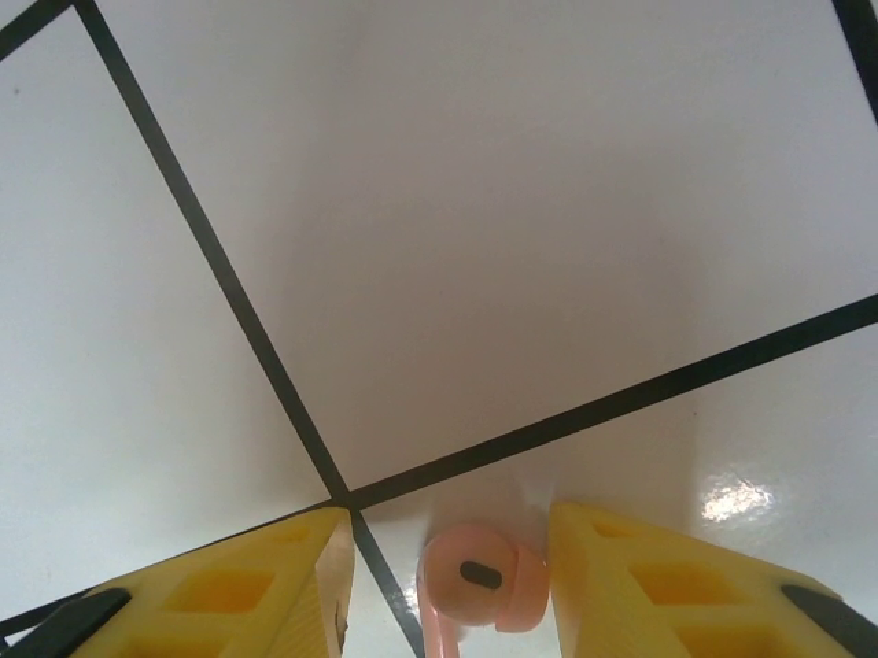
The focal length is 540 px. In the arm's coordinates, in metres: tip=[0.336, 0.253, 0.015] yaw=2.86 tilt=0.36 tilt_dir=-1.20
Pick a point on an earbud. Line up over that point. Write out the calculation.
Earbud: at (480, 579)
Spot straight below the gripper: (452, 530)
Offset right in the picture: about 0.005 m
Offset up in the picture: about -0.008 m
Picture right, in the arm's axes = (cos(yaw), sin(yaw)) = (cos(2.86), sin(2.86)) = (-0.961, 0.278)
Picture up, in the arm's axes = (-sin(yaw), cos(yaw)) = (-0.278, -0.961)
Move = offset right * picture right + offset up * picture up = 0.005 * (-0.961, 0.278) + (-0.008) * (-0.278, -0.961) = (-0.003, 0.009) m
Target = tip + move = (0.336, 0.253) + (-0.003, 0.009) = (0.333, 0.262) m
Distance to move = sqrt((-0.003)^2 + 0.009^2) = 0.009 m
Lined up before the move (within 0.02 m)? 0.009 < 0.02, so yes
